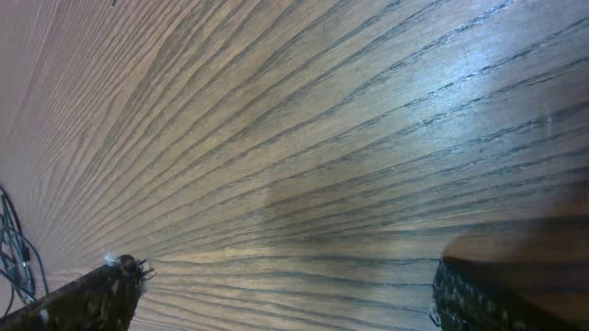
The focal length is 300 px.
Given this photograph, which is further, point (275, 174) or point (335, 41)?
point (275, 174)

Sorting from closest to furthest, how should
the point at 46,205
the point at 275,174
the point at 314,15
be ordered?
the point at 314,15 < the point at 275,174 < the point at 46,205

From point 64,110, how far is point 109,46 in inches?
4.61

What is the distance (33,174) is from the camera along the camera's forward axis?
0.39 m

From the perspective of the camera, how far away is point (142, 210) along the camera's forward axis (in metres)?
0.22

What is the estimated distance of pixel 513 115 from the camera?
3.05 inches

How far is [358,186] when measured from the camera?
4.27 inches

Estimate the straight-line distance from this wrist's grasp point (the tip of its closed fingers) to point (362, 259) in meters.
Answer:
0.03

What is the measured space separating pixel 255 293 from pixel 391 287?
7.7cm

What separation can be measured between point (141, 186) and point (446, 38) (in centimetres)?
20.3

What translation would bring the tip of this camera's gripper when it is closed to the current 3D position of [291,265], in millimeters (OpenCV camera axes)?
(0, 12, 42)

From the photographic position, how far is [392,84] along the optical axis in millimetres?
94

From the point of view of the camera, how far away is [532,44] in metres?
0.07

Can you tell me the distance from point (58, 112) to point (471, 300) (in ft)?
1.15

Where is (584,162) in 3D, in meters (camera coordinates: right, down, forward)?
(0.070, 0.000, 0.071)

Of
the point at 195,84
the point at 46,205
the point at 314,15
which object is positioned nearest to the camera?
the point at 314,15

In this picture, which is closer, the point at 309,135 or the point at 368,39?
the point at 368,39

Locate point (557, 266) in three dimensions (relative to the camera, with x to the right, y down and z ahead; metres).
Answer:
(0.070, 0.027, 0.078)

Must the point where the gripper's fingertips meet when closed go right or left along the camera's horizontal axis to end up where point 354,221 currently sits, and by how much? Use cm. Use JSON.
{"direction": "right", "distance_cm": 2.4}

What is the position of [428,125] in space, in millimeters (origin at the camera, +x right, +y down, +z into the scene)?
(41, -12, 90)

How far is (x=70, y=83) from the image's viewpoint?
0.829ft

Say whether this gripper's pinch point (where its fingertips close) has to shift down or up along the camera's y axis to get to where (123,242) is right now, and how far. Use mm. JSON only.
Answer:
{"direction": "down", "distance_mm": 31}

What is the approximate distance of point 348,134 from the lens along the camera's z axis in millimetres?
107

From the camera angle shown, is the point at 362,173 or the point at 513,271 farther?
the point at 362,173

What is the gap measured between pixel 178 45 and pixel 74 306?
13.1 centimetres

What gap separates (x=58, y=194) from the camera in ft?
1.10

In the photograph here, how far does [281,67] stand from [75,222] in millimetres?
322
